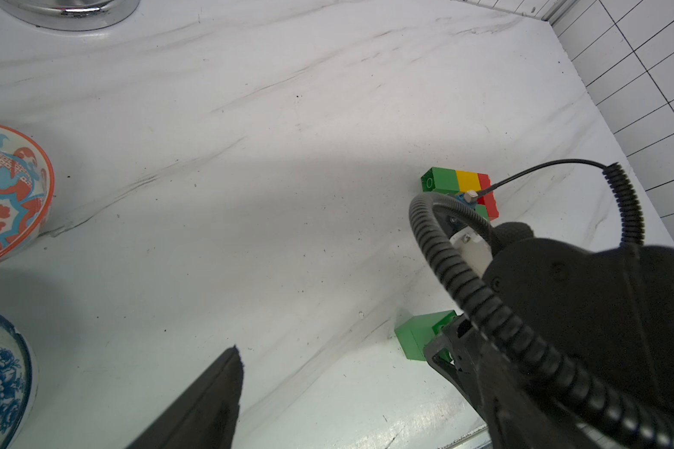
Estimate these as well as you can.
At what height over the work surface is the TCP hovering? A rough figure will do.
The tips are 22 centimeters up.
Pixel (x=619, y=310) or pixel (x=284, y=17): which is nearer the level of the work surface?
It's pixel (x=284, y=17).
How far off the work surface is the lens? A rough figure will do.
It's 32 centimeters up.
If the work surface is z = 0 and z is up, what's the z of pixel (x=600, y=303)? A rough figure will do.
Its height is 25 centimeters.
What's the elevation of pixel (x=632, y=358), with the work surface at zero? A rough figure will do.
It's 26 centimeters up.
